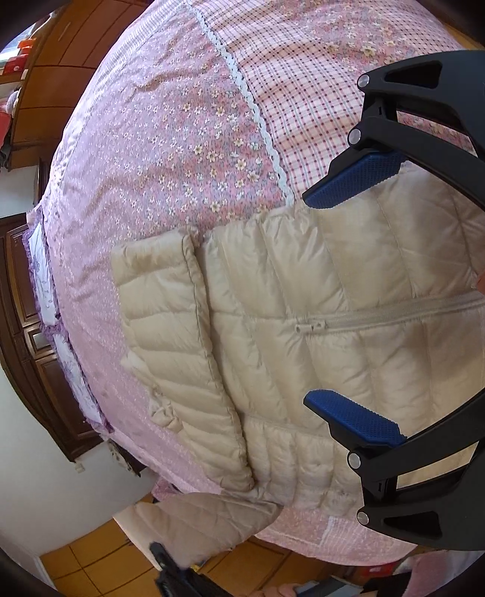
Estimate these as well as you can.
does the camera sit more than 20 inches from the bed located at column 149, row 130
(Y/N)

N

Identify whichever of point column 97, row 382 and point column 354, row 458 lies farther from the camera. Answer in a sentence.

It's point column 97, row 382.

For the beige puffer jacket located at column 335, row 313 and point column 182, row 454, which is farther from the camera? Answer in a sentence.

That's point column 182, row 454.

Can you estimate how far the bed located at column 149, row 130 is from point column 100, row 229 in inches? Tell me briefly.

Around 9.4 inches, point to point.

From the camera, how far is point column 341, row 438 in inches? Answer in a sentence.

I'd estimate 2.9 inches.

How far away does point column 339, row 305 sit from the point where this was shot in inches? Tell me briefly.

Roughly 6.1 inches from the viewpoint.

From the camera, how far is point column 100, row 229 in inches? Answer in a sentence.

It's about 15.4 inches away.

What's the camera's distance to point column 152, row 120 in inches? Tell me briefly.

Estimated at 9.0 inches.

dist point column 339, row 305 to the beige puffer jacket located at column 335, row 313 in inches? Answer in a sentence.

It's about 0.3 inches.

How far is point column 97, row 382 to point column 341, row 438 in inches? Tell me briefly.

~43.0 inches

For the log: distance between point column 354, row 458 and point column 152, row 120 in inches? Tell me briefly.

Best guess: 15.1 inches.

